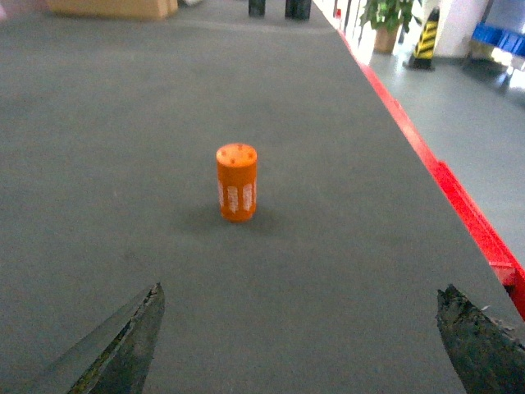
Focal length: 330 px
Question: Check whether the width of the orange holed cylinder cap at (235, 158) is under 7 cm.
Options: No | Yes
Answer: Yes

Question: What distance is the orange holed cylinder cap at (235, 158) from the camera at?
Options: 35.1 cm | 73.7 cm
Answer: 35.1 cm

